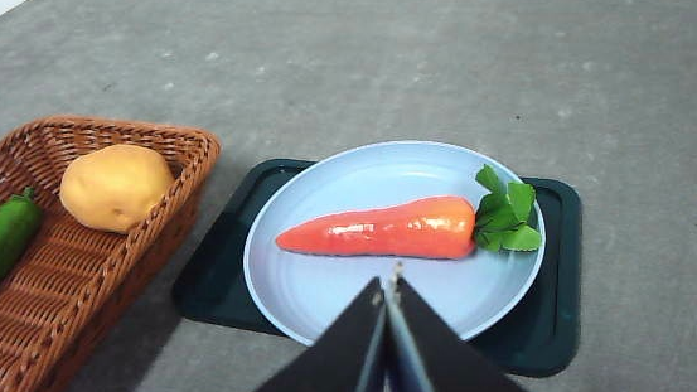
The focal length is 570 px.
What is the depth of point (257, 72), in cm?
63.3
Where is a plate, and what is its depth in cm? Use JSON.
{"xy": [316, 293], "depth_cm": 37.5}
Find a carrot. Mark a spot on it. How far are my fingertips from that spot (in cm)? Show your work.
Where the fingertips would meet: pixel (391, 318), depth ≈ 12.3 cm
Carrot: pixel (377, 231), depth ≈ 37.4 cm
Ahead = object depth - fingertip depth = 37.4 - 12.3 = 25.1 cm
Right of the fingertips ≈ -0.7 cm
Down from the fingertips ≈ 0.3 cm
Total distance = sqrt(ahead^2 + right^2 + down^2) = sqrt(25.1^2 + (-0.7)^2 + 0.3^2) = 25.1 cm
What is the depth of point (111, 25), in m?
0.782
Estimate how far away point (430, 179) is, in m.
0.437
